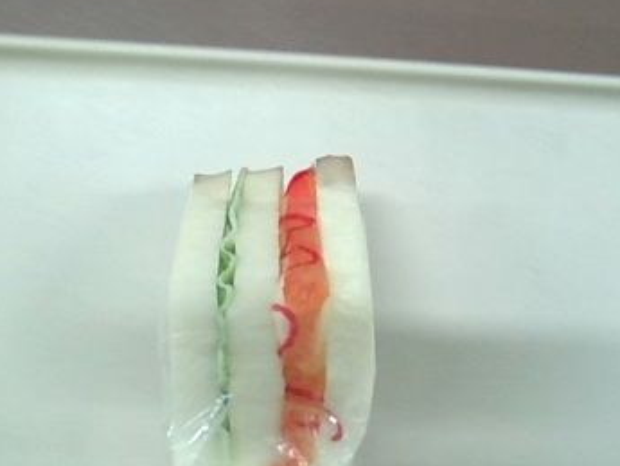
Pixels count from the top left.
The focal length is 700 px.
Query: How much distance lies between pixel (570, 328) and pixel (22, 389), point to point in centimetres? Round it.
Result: Around 20 cm, point to point.
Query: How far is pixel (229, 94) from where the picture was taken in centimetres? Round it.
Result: 25 cm from the camera.
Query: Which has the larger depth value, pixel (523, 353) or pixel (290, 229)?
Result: Probably pixel (523, 353).
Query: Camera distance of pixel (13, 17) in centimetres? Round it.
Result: Somewhere near 24 cm.
